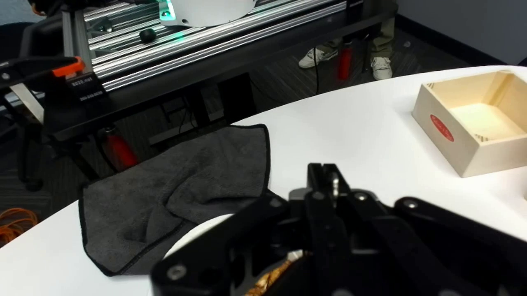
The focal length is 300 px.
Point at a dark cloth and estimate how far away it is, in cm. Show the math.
Location: (204, 179)
Edges: (83, 244), (269, 160)
Size in pixels = √((269 − 83)² + (244 − 160)²) = 204 px
Real size ≈ 25.9 cm
Depth = focal length × real size ÷ size in pixels = 300 × 25.9 ÷ 204 = 38.1 cm
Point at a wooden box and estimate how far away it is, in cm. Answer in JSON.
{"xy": [469, 113], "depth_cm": 46.5}
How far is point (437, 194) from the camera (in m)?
0.376
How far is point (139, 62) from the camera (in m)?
0.470
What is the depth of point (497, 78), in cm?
44.4
